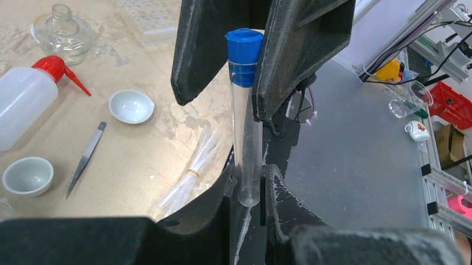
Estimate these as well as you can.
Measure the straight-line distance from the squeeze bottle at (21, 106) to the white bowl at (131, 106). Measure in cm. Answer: 13.5
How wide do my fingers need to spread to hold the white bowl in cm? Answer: 6.5
